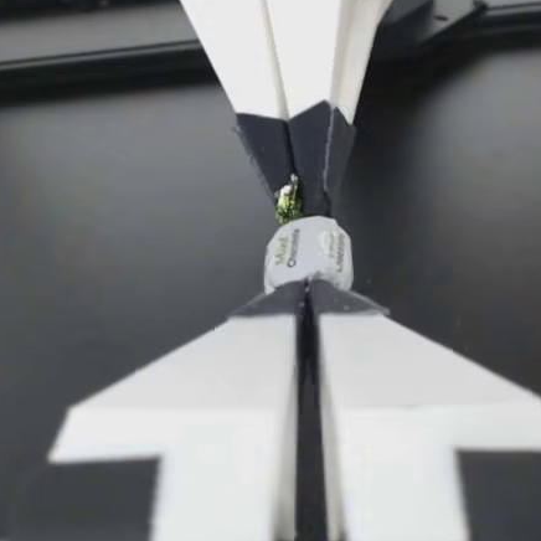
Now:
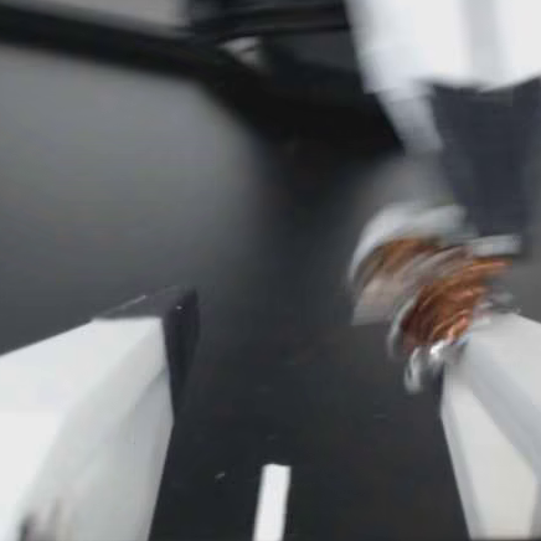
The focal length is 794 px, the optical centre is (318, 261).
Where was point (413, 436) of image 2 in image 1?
[498, 330]
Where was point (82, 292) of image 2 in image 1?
[177, 287]
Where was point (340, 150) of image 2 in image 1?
[378, 103]
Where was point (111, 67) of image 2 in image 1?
[158, 94]
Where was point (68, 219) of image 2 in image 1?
[152, 231]
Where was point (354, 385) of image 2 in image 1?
[433, 301]
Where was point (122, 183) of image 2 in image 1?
[190, 188]
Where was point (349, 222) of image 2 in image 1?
[400, 164]
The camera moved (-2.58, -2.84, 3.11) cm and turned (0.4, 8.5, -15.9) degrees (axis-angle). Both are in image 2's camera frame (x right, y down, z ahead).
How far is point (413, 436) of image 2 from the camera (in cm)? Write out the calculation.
Same point in image 1: (498, 330)
Lens distortion: small
Without the rotation = (498, 330) rotated by (-0.4, -8.5, 15.9) degrees = (353, 364)
Shift in y = 364 - 436 = -72 px
Pixels from centre = 364 - 261 = 103 px
Depth = (focal length × move down - pixels from centre × move ahead) / shift = (794 × (-2.84) - 103 × 3.11) / (-72) = (-2254.96 - 320.33) / (-72) = -2575.29 / (-72) = 35.8 cm
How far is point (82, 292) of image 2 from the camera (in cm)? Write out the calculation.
Same point in image 1: (177, 287)
Lens distortion: small
Without the rotation = (177, 287) rotated by (-0.4, -8.5, 15.9) degrees = (50, 236)
Shift in y = 236 - 292 = -56 px
Pixels from centre = 236 - 261 = -25 px
Depth = (focal length × move down - pixels from centre × move ahead) / shift = (794 × (-2.84) - (-25) × 3.11) / (-56) = (-2254.96 - (-77.75)) / (-56) = -2177.21 / (-56) = 38.9 cm
